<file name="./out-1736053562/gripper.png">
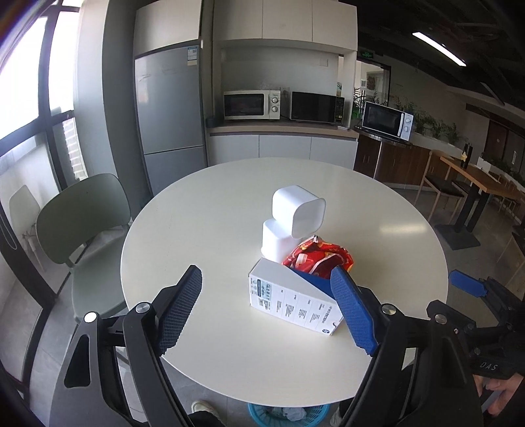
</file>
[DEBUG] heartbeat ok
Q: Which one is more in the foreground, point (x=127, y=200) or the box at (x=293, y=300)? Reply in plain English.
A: The box at (x=293, y=300).
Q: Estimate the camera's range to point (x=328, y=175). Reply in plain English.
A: 656 mm.
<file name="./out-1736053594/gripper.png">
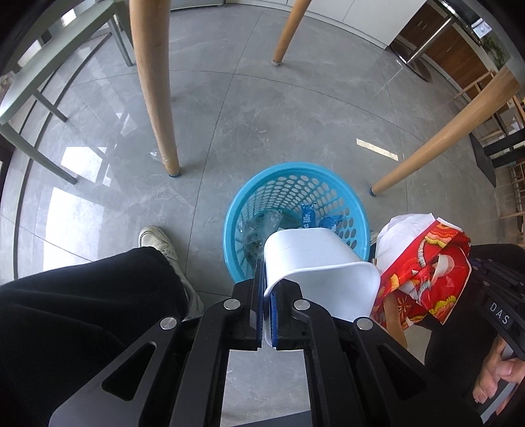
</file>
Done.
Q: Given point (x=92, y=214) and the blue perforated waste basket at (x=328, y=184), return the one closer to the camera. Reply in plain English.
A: The blue perforated waste basket at (x=328, y=184) is the nearer one.
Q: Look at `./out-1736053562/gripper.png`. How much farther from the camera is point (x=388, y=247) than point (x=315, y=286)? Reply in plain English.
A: Looks like 157 mm.
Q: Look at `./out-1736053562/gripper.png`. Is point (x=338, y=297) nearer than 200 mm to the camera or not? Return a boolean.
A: True
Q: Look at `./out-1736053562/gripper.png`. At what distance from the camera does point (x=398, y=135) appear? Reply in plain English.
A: I'd say 1354 mm.
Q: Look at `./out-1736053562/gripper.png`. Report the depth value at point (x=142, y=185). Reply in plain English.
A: I'd estimate 1548 mm.
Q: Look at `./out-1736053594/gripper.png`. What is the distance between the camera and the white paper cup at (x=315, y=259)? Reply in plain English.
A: That's 106 mm.
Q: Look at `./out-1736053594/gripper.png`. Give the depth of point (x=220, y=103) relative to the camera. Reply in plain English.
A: It's 621 mm away.
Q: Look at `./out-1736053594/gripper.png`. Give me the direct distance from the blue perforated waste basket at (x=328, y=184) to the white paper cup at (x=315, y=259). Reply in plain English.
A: That's roughly 299 mm.
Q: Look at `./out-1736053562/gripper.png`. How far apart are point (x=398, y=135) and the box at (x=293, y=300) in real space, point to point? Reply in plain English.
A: Estimated: 1780 mm.
